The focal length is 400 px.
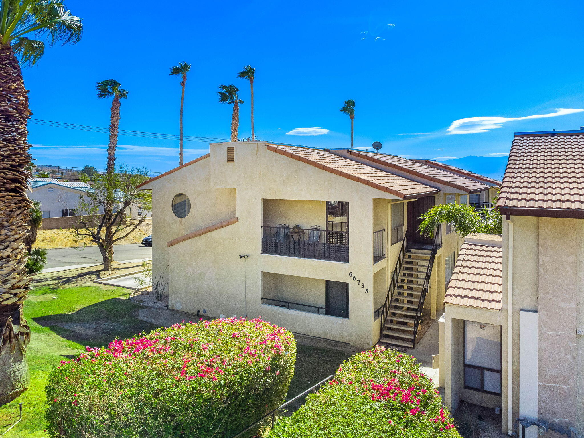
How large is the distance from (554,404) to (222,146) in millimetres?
14556

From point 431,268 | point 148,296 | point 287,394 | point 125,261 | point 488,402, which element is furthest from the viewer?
point 125,261

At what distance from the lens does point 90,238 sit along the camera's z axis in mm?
42500

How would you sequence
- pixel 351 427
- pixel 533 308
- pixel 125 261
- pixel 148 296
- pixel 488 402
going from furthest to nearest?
pixel 125 261, pixel 148 296, pixel 488 402, pixel 533 308, pixel 351 427

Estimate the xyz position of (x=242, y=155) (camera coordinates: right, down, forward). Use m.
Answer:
(-2.13, -2.72, 17.16)

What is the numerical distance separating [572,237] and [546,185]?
1.25 meters

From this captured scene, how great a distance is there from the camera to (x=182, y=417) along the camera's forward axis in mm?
6750

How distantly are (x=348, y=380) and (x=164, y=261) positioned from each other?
635 inches

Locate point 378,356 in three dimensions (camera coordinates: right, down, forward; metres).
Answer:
(1.82, 2.90, 8.41)

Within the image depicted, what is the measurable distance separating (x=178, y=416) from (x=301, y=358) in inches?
301

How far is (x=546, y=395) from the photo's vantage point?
812cm

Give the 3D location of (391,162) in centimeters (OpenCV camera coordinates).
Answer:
(529, -300, 2116)

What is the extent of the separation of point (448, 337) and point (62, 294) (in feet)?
66.4

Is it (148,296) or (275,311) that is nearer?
(275,311)

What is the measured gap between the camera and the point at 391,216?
54.6 feet

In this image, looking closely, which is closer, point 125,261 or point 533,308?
point 533,308

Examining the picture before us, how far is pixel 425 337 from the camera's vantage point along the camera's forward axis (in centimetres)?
1563

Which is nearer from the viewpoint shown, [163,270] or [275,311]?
[275,311]

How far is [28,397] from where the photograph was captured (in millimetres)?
10531

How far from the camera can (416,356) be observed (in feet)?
45.7

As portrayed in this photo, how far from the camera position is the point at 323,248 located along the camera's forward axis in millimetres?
16719

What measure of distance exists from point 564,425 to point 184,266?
601 inches

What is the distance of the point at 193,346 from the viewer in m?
8.59
